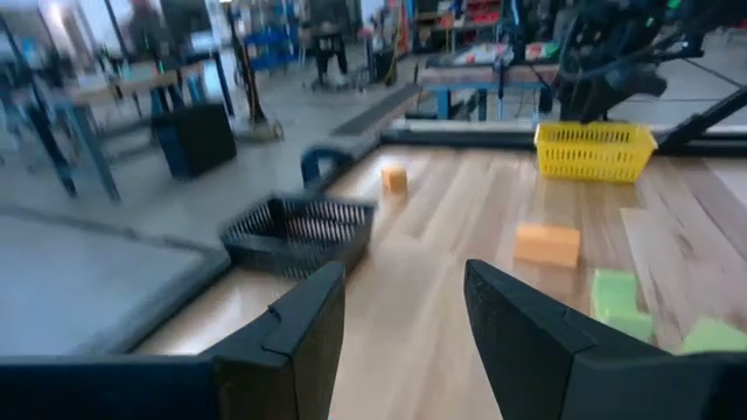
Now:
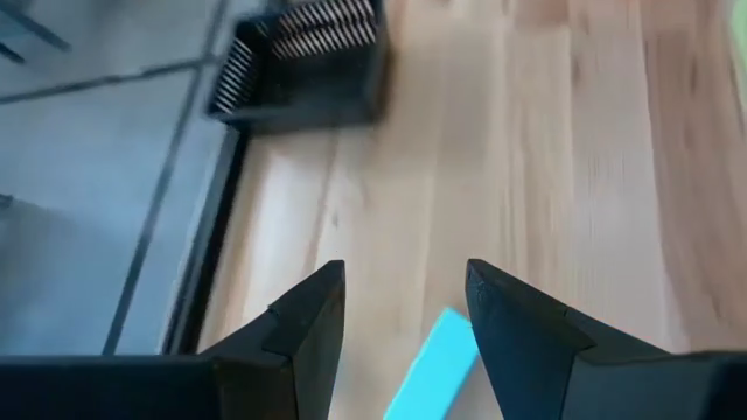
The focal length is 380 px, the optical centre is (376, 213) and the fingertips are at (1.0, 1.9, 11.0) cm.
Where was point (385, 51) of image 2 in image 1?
[362, 247]
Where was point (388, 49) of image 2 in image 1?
[364, 248]
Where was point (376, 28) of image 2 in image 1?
[360, 230]
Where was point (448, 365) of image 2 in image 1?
out of view
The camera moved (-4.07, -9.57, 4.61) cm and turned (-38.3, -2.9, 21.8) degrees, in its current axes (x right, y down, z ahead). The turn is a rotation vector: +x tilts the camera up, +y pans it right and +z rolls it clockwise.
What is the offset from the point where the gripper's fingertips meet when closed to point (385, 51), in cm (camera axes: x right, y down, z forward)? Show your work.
Same point in image 1: (362, 247)
Lens distortion: small
Corrected for the turn = (362, 247) rotated by (38.3, 2.9, -21.8) degrees = (341, -28)
Shift in y = -28 - 51 = -79 px
Pixels from centre = -28 - 213 = -241 px
Depth = (focal length * move down - pixels from centre * move ahead) / shift = (380 * (-9.57) - (-241) * 4.61) / (-79) = (-3636.6 - (-1111.01)) / (-79) = -2525.59 / (-79) = 32.0 cm
Right of the camera = (x - centre x) * depth / focal length = (385 - 376) * 32.0 / 380 = 0.8 cm
Down from the camera = (y - centre y) * depth / focal length = (51 - 213) * 32.0 / 380 = -13.6 cm
Offset = (right, down, depth) - fingertips = (0.8, -13.6, 32.0) - (1.0, 1.9, 11.0) = (-0.2, -15.5, 21.0) cm
Between the fingers? no
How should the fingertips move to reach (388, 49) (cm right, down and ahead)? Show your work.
Same point in image 1: (364, 248)
Lens distortion: small
Corrected for the turn = (364, 248) rotated by (38.3, 2.9, -21.8) degrees = (344, -28)
Shift in y = -28 - 49 = -77 px
Pixels from centre = -28 - 213 = -241 px
Depth = (focal length * move down - pixels from centre * move ahead) / shift = (380 * (-9.57) - (-241) * 4.61) / (-77) = (-3636.6 - (-1111.01)) / (-77) = -2525.59 / (-77) = 32.8 cm
Right of the camera = (x - centre x) * depth / focal length = (388 - 376) * 32.8 / 380 = 1.0 cm
Down from the camera = (y - centre y) * depth / focal length = (49 - 213) * 32.8 / 380 = -14.2 cm
Offset = (right, down, depth) - fingertips = (1.0, -14.2, 32.8) - (1.0, 1.9, 11.0) = (0.0, -16.1, 21.8) cm
Between the fingers? no
